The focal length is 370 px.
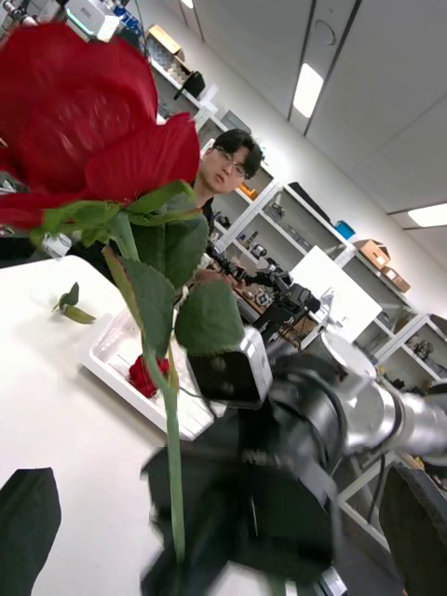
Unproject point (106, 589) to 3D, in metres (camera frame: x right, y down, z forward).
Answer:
(-0.118, 0.298, 0.370)

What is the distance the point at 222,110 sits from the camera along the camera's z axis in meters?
5.681

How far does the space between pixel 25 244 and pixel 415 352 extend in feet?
18.080

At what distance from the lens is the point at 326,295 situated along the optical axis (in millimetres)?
2790

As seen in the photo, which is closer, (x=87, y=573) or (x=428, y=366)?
(x=87, y=573)

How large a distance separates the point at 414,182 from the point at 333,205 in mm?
1419

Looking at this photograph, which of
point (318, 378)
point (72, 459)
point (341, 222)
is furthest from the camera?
point (341, 222)

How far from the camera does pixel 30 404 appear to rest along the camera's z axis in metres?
0.485

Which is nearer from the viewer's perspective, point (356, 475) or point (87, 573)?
point (87, 573)

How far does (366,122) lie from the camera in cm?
410.0

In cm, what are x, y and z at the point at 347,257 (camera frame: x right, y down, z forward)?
(192.6, -62.4, 556.7)

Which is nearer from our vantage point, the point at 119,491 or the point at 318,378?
the point at 318,378

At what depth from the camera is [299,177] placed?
5.666m

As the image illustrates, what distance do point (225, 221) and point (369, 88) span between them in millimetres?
2731

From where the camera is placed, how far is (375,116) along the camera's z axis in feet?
12.711

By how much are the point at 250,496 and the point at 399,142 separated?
459.0cm

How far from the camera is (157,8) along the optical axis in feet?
18.312

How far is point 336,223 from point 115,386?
5.567m

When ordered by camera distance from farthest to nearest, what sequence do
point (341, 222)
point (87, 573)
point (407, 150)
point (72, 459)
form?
point (341, 222) > point (407, 150) > point (72, 459) > point (87, 573)

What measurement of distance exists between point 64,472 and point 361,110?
4.535m

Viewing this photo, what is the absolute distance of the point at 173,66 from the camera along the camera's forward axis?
17.906ft

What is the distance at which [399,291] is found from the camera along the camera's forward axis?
5.500 m

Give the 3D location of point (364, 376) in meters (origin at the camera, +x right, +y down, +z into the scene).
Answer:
(0.126, 0.069, 0.321)
